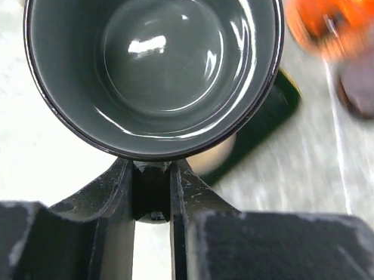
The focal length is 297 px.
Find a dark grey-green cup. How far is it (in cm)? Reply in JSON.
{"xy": [155, 42], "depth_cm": 13.6}
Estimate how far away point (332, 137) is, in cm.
35.0
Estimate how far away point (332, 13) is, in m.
0.286
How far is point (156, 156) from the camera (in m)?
0.105
